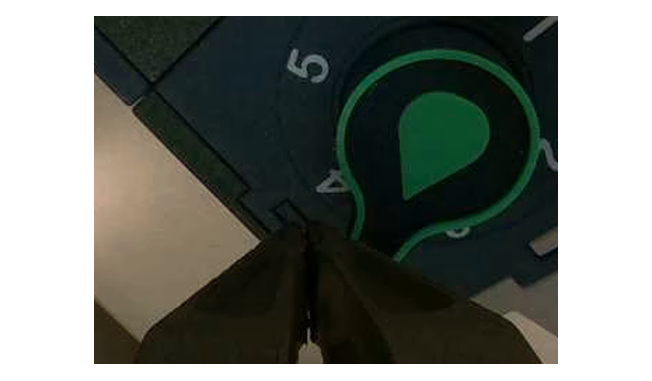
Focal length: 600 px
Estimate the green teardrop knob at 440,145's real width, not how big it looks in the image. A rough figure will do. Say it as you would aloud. Four centimetres.
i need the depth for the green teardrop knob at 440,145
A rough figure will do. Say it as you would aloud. Thirteen centimetres.
